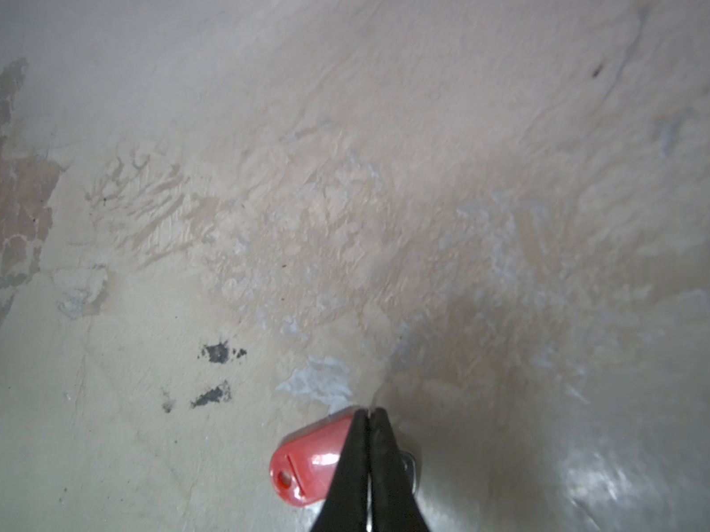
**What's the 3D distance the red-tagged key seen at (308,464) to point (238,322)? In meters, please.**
Roughly 0.060 m in a straight line.

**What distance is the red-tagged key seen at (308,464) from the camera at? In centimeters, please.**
Close to 11.4 cm.

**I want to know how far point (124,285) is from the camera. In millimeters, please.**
Around 162 mm.

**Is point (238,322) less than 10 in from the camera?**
yes

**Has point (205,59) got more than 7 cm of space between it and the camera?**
yes

